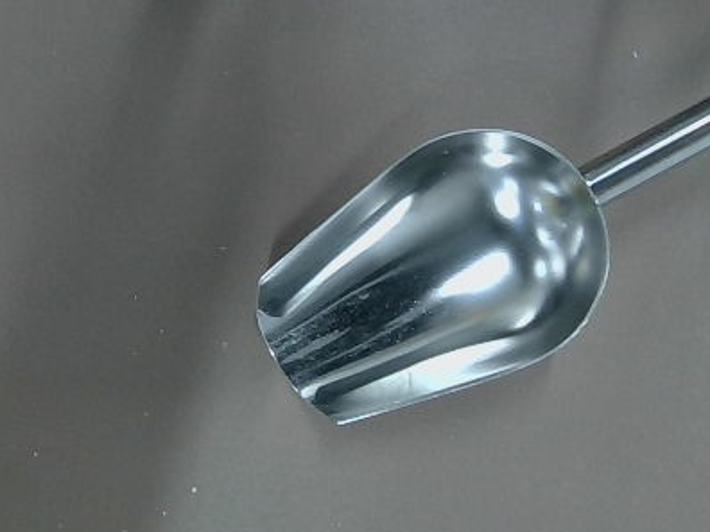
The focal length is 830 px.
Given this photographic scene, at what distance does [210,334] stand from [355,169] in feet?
0.318

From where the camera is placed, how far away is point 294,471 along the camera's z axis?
1.202 ft

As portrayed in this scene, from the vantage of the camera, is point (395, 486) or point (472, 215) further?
point (395, 486)

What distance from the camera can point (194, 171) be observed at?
362 mm

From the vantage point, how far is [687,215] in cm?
37.5

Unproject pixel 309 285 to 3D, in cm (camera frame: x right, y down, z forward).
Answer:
(-2.0, 0.8, 35.3)

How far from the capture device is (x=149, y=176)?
36.1cm

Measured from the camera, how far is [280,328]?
359 millimetres

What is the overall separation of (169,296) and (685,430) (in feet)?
0.773

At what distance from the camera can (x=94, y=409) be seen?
36.1cm

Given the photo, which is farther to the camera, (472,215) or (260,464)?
(260,464)

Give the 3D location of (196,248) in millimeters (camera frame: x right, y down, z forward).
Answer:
(-70, -8, 363)

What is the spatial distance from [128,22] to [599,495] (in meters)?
0.295

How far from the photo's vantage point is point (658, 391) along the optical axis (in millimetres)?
375

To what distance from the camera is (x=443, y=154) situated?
33.7 cm

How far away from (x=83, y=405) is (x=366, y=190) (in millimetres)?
155

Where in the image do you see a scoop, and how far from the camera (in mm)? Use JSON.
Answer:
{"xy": [445, 273], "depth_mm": 346}
